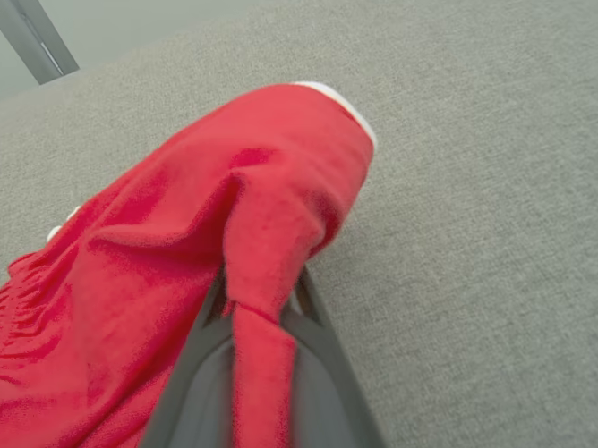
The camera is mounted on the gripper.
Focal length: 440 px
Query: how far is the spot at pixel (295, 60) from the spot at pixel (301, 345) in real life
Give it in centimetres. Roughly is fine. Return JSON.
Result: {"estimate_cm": 25}
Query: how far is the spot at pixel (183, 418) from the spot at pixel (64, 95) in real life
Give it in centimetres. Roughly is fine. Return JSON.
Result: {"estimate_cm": 36}
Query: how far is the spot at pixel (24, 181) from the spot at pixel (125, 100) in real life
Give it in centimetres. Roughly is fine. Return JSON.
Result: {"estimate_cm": 9}
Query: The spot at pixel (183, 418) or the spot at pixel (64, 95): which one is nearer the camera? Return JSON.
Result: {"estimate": "spot at pixel (183, 418)"}
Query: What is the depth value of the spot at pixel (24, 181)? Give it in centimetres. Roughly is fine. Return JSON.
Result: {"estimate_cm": 26}
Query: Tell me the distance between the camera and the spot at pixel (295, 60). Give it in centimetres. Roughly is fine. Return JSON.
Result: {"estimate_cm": 29}
